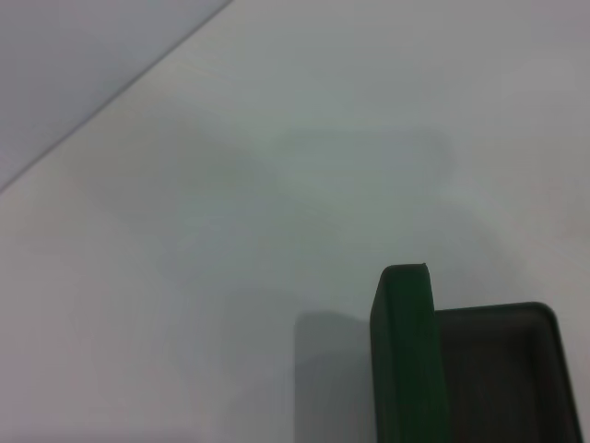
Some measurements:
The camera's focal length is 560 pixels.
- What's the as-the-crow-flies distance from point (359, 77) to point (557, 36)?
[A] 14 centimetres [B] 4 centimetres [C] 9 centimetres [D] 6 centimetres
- A
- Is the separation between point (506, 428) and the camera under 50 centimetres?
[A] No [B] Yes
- B
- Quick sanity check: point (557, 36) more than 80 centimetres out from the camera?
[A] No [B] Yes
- A
